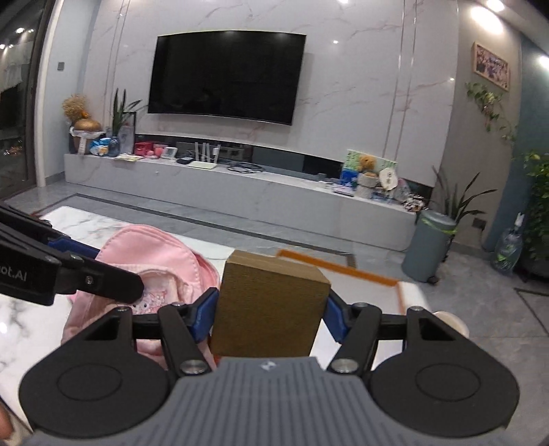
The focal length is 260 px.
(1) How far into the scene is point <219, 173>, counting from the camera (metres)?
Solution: About 1.716 metres.
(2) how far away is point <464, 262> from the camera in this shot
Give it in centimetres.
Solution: Depth: 164.8 centimetres.
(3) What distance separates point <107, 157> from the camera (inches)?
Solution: 72.4 inches, roughly.
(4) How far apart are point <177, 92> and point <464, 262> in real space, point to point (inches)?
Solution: 103.6 inches or so.
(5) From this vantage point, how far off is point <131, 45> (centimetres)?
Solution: Estimated at 160.7 centimetres.
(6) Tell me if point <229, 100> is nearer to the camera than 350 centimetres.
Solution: yes
